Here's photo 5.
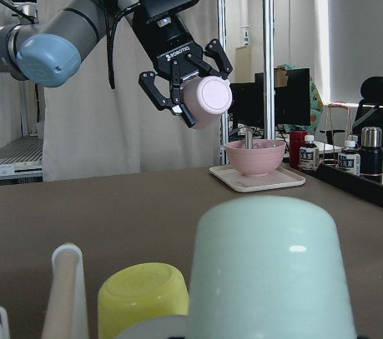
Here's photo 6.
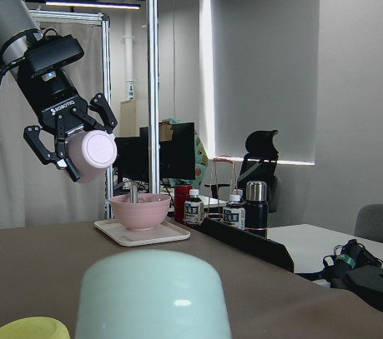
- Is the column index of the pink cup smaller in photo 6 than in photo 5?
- Yes.
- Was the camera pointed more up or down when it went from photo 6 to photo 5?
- Down.
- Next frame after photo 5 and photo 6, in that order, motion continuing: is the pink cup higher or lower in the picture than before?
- Lower.
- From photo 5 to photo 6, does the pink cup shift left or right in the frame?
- Left.
